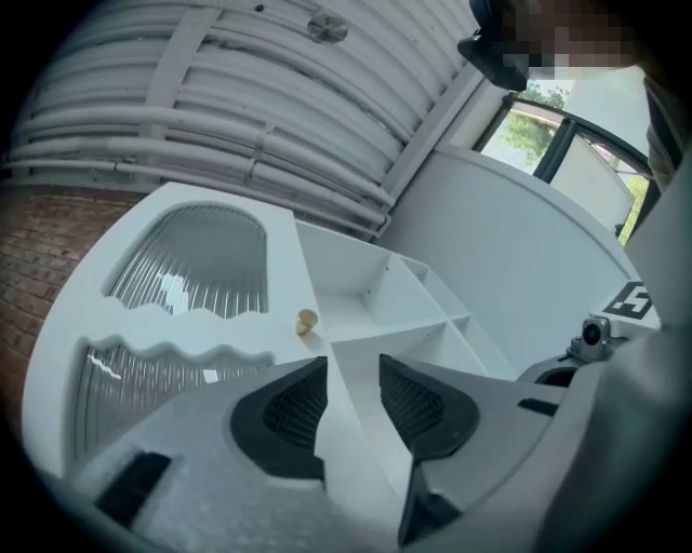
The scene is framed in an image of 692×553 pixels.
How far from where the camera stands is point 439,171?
1.05 m

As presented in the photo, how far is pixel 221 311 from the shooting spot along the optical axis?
33.1 centimetres

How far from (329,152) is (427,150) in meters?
0.80

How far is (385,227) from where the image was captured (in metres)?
1.28

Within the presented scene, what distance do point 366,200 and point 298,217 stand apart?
0.54m

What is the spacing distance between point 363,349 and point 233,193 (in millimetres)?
1007

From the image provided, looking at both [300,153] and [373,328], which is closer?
[373,328]

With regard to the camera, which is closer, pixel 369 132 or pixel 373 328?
pixel 373 328

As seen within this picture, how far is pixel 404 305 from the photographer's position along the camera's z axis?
1.766 ft

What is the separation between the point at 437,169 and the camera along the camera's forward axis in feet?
3.50

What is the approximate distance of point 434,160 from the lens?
108.8cm

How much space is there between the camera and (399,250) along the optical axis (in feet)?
4.26

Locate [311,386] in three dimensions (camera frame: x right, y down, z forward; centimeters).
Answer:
(-2.3, 6.5, 8.5)

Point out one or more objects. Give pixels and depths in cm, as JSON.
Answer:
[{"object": "knob", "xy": [308, 322], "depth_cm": 15.0}]

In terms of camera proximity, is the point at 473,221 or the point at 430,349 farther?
the point at 473,221

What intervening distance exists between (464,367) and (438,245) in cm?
87.9

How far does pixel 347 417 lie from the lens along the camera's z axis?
11.4 centimetres

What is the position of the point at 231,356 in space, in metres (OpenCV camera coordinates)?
(-0.103, 0.070, 0.115)
